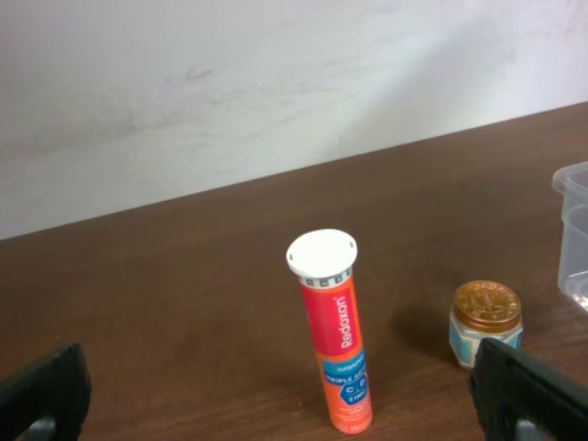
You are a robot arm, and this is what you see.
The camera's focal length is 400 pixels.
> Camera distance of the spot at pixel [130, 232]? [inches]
Maybe 21.8 in.
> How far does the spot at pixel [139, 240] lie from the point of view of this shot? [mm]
Looks like 527 mm.
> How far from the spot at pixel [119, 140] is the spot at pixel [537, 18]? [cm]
Estimated: 62.0 cm.
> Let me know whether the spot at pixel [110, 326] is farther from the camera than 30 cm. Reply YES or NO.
YES.
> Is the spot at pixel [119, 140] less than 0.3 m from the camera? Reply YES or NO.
NO.
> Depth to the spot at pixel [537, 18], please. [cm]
Roughly 56.6 cm from the viewpoint.
